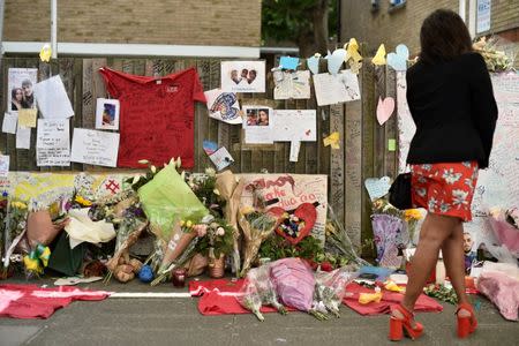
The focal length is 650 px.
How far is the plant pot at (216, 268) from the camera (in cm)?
560.9
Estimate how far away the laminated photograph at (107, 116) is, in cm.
625.8
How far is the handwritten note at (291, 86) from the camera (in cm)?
628.9
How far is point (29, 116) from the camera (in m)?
6.219
